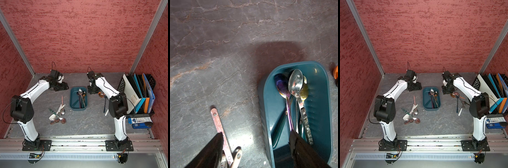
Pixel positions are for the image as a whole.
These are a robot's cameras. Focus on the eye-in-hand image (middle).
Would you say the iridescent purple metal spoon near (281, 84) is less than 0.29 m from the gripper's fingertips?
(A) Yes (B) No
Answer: (A) Yes
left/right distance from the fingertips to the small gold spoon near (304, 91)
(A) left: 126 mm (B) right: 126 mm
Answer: (B) right: 126 mm
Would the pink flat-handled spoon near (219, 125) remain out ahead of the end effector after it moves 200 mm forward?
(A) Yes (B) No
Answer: (B) No
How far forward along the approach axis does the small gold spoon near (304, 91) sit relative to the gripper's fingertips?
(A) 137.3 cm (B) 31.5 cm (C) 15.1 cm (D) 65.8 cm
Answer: (C) 15.1 cm
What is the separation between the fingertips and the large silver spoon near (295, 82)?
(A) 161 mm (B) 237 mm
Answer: (A) 161 mm
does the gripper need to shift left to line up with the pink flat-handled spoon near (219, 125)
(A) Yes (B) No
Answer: (A) Yes
